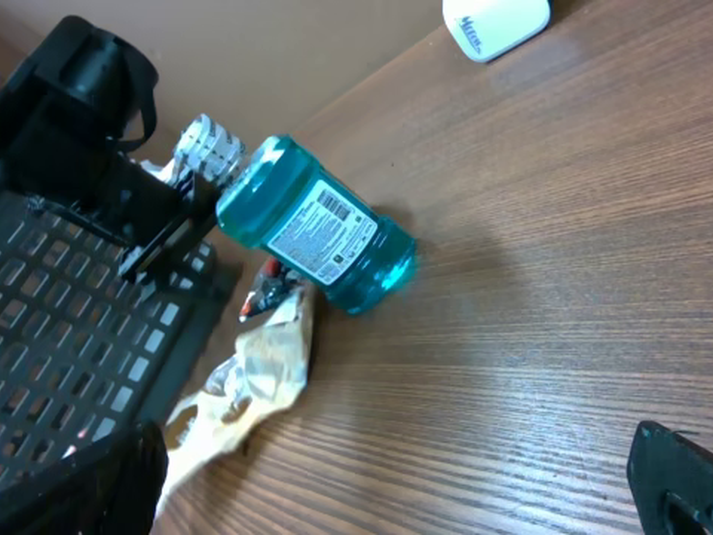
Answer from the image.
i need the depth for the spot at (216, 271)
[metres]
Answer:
The distance between the lens and the spot at (216, 271) is 0.656 metres.
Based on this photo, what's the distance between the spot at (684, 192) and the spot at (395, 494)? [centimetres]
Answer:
The spot at (684, 192) and the spot at (395, 494) sit about 21.1 centimetres from each other.
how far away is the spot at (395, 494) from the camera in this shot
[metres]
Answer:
The range from the camera to the spot at (395, 494) is 0.255 metres.
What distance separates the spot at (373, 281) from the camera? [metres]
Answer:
The spot at (373, 281) is at a depth of 0.357 metres.
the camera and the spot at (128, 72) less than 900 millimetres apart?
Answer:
Yes.
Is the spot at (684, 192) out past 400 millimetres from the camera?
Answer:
No.
